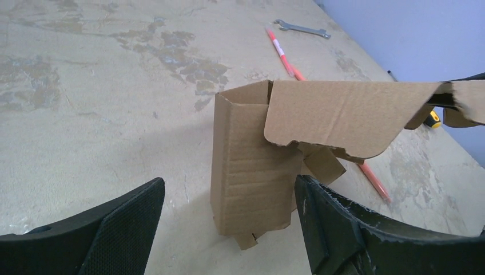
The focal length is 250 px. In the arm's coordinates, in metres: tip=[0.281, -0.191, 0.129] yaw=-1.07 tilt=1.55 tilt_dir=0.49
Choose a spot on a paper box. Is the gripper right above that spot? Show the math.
Paper box: at (290, 123)
Where the gripper would land: (230, 183)
Gap right in the image ≈ 0.017 m
Gap up in the image ≈ 0.013 m
Image right, in the arm's axes = (cos(yaw), sin(yaw)) = (cos(-1.07), sin(-1.07)) = (0.480, -0.877)
Image up, in the arm's axes = (-sin(yaw), cos(yaw)) = (0.877, 0.480)
Move = gap right × image right + gap up × image up = 0.017 × (0.480, -0.877) + 0.013 × (0.877, 0.480) = (0.020, -0.009) m
Target = tip + move = (0.281, -0.191) + (0.020, -0.009) = (0.301, -0.200) m
Length of the move = √(0.020² + (-0.009)²) = 0.022 m
Lined up (within 0.02 m)? 0.022 ≥ 0.02, so no
